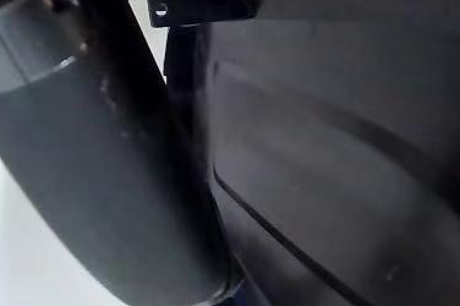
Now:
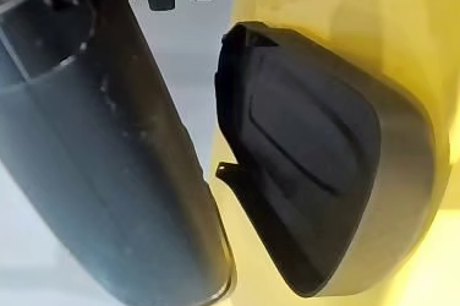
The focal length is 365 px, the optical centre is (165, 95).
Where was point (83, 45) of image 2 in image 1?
on the gripper
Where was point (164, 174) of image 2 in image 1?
on the gripper
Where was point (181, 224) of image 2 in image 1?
on the gripper
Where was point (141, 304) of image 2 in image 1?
on the gripper
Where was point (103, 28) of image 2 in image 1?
on the gripper
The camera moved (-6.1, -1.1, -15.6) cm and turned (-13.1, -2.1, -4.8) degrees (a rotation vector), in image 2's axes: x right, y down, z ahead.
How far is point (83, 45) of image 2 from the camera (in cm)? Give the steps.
Same point in image 1: it moves with the camera, so can't triangulate
Estimated depth ≈ 5.8 cm
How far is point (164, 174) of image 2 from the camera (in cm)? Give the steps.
Same point in image 1: it moves with the camera, so can't triangulate
Estimated depth ≈ 7.2 cm
